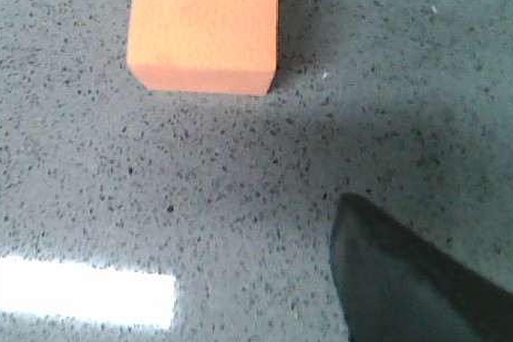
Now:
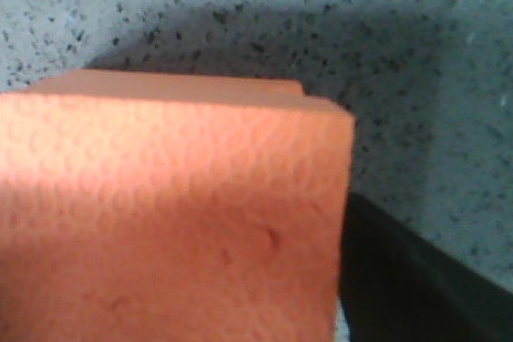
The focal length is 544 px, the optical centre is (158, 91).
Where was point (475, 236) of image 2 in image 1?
[373, 60]
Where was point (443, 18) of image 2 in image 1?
out of view
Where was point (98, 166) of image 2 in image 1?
out of view
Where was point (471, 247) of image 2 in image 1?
[371, 67]
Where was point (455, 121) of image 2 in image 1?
out of view
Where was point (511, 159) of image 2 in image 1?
[388, 18]
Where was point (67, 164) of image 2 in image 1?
out of view
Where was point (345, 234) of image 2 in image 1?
on the gripper
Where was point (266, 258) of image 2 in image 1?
out of view
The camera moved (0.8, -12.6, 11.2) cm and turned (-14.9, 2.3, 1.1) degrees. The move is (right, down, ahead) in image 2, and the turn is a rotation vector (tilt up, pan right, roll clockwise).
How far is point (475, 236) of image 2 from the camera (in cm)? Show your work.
Same point in image 1: (373, 60)
Lens distortion: small
Corrected for the turn = (373, 60) rotated by (14.9, -2.3, -1.1) degrees = (356, -90)
Shift in y = -90 - 236 = -326 px
Pixels from centre = -90 - 91 = -181 px
Depth = (focal length * move down - pixels from centre * move ahead) / shift = (544 * (-12.6) - (-181) * 11.2) / (-326) = (-6854.4 - (-2027.2)) / (-326) = -4827.2 / (-326) = 14.8 cm
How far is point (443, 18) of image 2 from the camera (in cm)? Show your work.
Same point in image 1: out of view, so can't triangulate
Estimated depth ~ 14.3 cm
